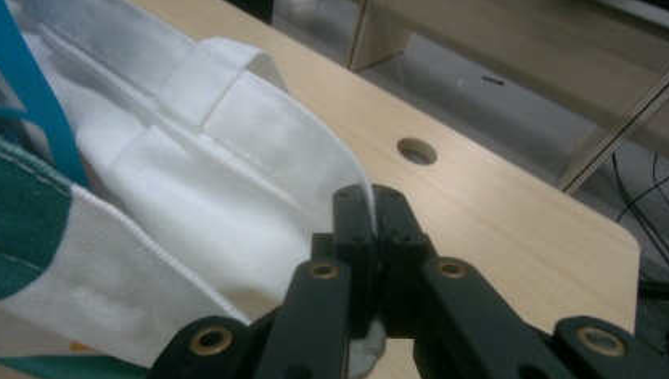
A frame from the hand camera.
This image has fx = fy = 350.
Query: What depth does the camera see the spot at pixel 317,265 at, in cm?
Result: Approximately 7.2 cm.
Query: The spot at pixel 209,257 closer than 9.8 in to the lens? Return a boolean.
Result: True
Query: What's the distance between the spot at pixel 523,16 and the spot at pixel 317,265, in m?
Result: Approximately 1.563 m.
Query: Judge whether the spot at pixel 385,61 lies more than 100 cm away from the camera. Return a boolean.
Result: True
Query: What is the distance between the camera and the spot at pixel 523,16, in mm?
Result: Approximately 1298 mm.
